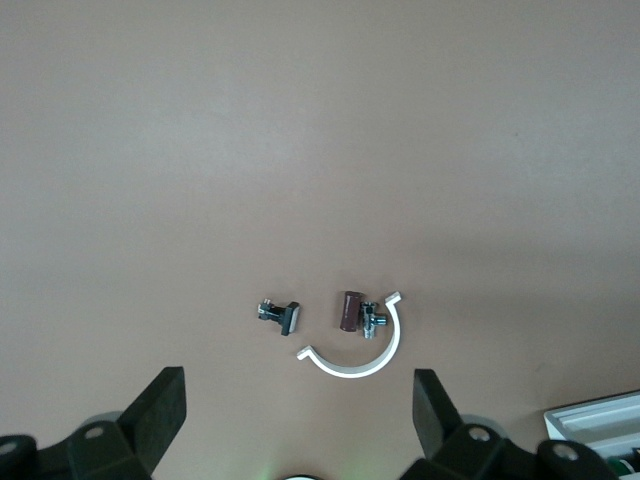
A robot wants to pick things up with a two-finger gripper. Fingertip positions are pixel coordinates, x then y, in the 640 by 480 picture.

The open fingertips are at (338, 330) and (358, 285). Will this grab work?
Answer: Yes

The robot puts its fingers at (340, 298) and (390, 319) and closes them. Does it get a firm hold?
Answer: No

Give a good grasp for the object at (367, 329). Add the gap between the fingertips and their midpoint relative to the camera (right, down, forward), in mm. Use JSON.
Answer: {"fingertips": [[353, 287], [362, 339]], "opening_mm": 90, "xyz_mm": [58, 114, 640]}

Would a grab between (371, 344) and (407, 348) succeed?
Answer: Yes

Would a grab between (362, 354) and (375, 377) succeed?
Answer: Yes

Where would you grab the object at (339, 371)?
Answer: [[368, 354], [381, 370]]

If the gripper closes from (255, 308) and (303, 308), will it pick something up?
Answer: Yes

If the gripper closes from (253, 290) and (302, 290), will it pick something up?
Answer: No

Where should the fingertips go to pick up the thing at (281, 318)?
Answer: [[277, 335], [279, 301]]

